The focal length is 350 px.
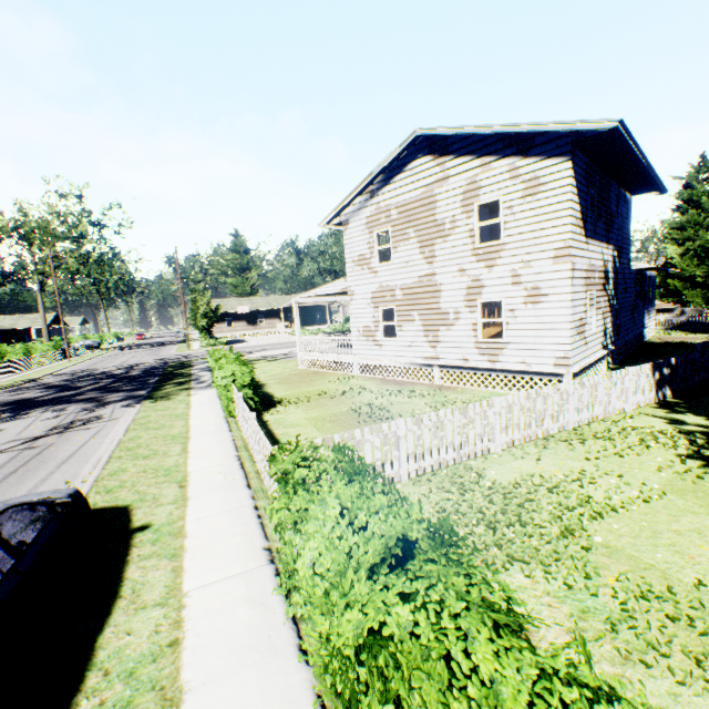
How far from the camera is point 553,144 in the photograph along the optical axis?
10961 millimetres

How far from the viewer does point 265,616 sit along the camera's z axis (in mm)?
4094

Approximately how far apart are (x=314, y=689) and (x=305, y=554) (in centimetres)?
152

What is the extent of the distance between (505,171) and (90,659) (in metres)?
14.9

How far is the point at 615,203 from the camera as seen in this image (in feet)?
49.8

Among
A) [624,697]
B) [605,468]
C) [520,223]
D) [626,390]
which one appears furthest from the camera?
[520,223]

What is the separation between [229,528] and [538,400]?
23.8 feet

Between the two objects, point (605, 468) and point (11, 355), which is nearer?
point (605, 468)

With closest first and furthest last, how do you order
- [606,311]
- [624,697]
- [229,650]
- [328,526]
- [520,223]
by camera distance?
[624,697], [328,526], [229,650], [520,223], [606,311]

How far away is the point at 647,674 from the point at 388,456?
4288mm

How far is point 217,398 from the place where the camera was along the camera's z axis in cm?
1550

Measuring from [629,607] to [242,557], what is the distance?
4842 mm

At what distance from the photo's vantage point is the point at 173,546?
5.48 meters

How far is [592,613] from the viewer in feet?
12.9

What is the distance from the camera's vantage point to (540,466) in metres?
7.33

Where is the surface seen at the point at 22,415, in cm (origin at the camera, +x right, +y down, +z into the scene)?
(-1436, 266, 1534)

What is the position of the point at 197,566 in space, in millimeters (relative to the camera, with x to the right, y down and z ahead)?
(-2214, 2997, 5008)

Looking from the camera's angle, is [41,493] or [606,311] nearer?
[41,493]

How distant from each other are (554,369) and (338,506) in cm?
1112

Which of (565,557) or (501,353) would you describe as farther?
(501,353)

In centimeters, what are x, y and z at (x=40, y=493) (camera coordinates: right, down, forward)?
(-494, 219, 557)

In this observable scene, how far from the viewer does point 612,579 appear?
14.3ft

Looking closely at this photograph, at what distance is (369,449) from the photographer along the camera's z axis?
673cm
